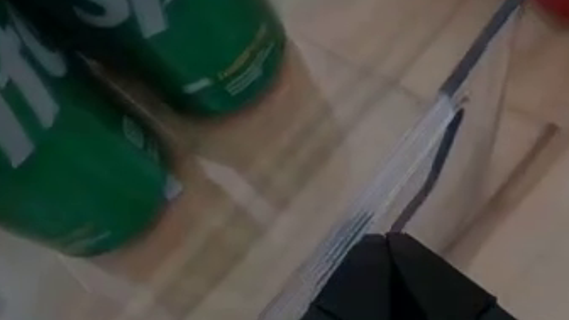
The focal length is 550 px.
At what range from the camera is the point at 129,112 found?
22.4 cm

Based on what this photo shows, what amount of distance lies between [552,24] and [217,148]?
152 millimetres

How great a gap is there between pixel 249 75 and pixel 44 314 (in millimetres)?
137

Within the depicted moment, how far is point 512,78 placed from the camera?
21.4 cm

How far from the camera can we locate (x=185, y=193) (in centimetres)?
24.6

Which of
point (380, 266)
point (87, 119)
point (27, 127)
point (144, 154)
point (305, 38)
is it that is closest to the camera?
point (380, 266)

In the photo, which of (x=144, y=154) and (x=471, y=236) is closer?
(x=471, y=236)

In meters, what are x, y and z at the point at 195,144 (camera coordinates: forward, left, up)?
(0.255, 0.040, 0.007)

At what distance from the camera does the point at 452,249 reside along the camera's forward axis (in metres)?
0.195

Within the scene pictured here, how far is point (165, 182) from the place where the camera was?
23.9cm

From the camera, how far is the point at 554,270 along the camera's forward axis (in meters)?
0.179

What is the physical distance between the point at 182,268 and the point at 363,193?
81 millimetres

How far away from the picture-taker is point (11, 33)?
16.7 centimetres

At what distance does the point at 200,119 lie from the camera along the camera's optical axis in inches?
10.24

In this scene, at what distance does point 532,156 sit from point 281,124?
4.12 inches

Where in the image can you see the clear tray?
(461, 110)

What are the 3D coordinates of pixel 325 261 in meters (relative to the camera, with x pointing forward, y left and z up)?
(0.205, -0.016, -0.038)

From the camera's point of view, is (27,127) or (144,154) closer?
(27,127)
